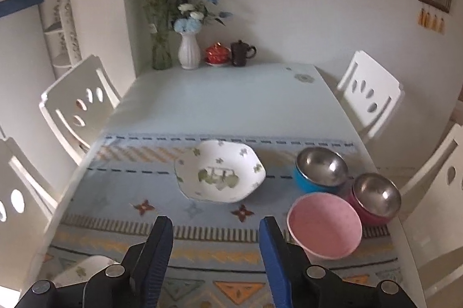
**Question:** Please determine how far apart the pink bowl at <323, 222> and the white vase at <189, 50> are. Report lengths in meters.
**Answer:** 0.828 m

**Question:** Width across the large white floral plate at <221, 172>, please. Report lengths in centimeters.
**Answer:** 19.3 cm

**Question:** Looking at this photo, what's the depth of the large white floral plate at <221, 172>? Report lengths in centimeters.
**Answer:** 56.3 cm

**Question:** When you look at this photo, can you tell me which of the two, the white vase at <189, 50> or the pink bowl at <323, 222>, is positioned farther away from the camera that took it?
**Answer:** the white vase

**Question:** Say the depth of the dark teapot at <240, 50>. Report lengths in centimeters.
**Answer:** 99.4 cm

